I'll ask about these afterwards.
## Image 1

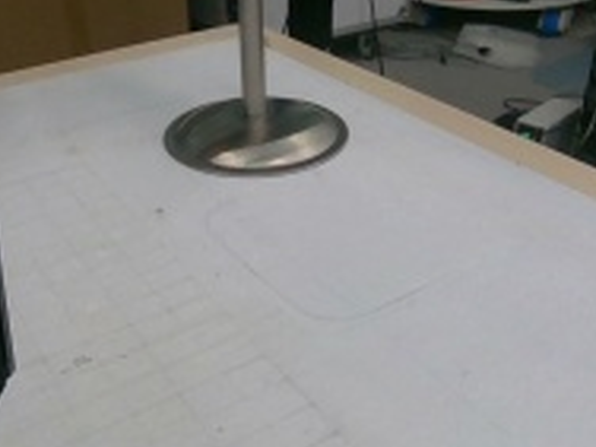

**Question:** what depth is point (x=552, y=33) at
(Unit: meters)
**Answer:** 2.88

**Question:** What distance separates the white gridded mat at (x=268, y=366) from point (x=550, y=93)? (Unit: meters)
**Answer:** 2.27

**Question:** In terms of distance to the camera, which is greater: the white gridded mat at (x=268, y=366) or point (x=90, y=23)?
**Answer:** point (x=90, y=23)

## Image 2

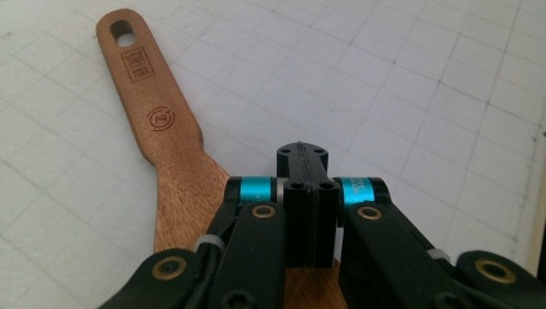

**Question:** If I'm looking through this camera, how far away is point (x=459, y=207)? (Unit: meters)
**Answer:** 0.11

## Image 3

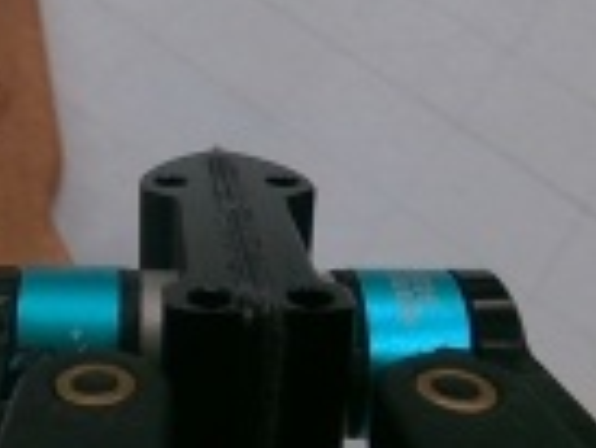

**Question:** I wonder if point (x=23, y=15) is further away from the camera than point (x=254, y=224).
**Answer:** yes

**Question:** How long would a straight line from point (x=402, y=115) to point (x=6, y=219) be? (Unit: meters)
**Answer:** 0.07

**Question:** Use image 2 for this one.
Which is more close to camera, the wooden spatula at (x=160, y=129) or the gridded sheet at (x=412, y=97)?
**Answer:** wooden spatula

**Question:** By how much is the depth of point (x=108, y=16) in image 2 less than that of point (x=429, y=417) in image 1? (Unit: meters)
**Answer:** 0.16

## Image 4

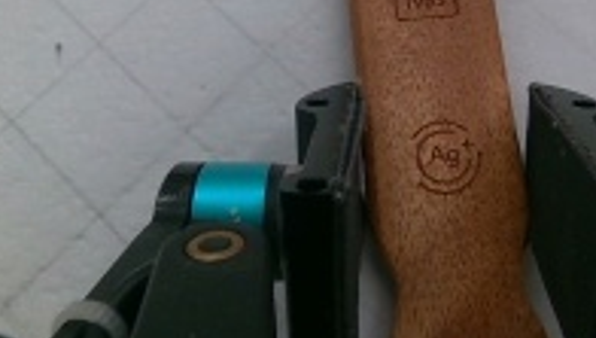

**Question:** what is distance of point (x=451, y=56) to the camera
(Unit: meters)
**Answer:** 0.09

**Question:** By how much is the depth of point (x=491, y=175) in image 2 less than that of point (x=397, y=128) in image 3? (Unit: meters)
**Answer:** 0.04

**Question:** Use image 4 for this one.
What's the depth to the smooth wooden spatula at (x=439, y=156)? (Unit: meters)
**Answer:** 0.09

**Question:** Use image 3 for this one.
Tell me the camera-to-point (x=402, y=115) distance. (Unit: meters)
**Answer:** 0.16

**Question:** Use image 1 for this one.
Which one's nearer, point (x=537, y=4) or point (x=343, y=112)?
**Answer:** point (x=343, y=112)

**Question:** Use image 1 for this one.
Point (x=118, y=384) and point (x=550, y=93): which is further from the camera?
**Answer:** point (x=550, y=93)

